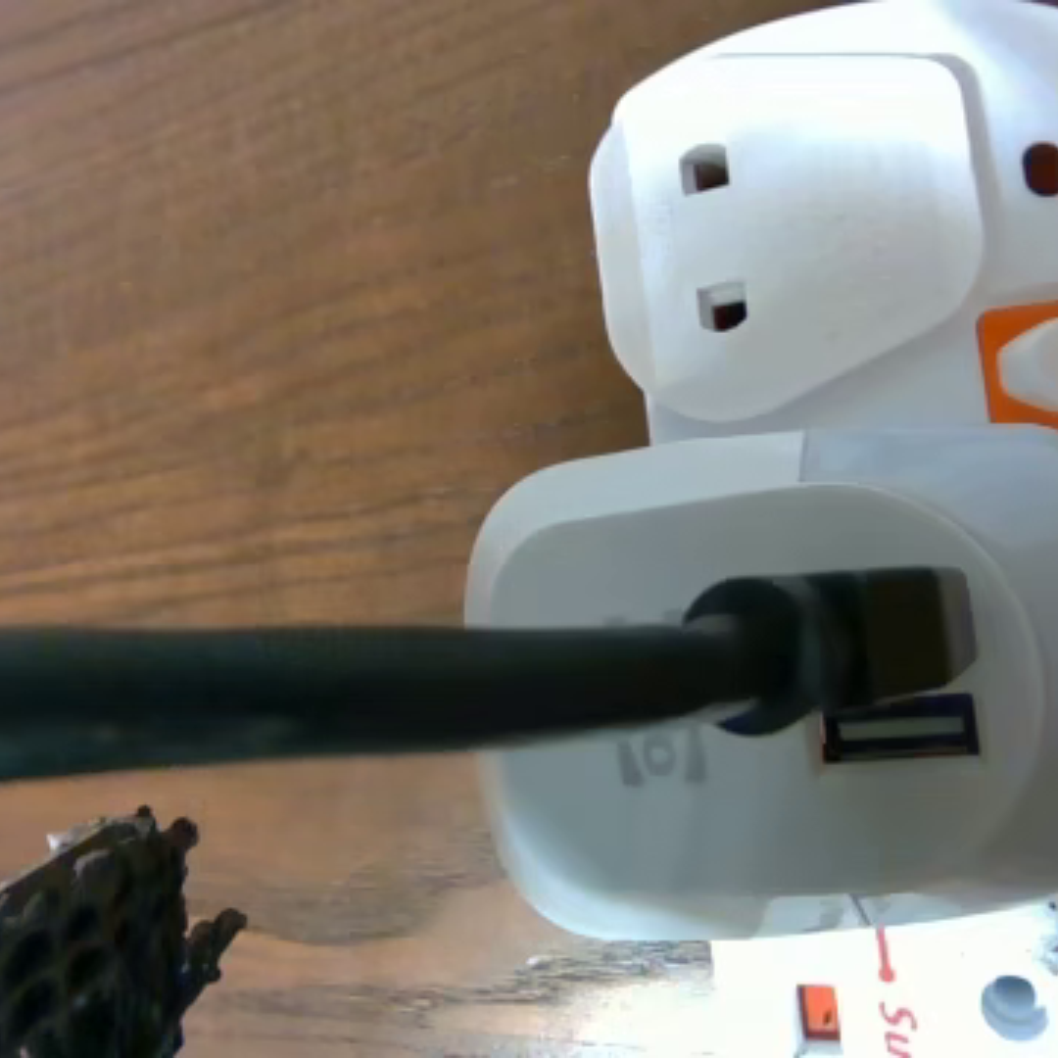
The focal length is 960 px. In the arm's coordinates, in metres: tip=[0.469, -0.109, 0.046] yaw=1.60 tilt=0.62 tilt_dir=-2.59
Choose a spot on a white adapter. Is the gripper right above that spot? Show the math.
White adapter: at (680, 833)
Where the gripper would land: (621, 874)
Offset right in the image ≈ 0.007 m
Offset up in the image ≈ 0.006 m
Image right, in the arm's axes = (cos(yaw), sin(yaw)) = (cos(1.60), sin(1.60)) = (-0.029, 1.000)
Image up, in the arm's axes = (-sin(yaw), cos(yaw)) = (-1.000, -0.029)
Move = offset right × image right + offset up × image up = 0.007 × (-0.029, 1.000) + 0.006 × (-1.000, -0.029) = (-0.006, 0.007) m
New position = tip + move = (0.469, -0.109) + (-0.006, 0.007) = (0.463, -0.102) m
Length of the move = √((-0.006)² + 0.007²) = 0.009 m
Lined up (within 0.02 m)? 0.009 < 0.02, so yes
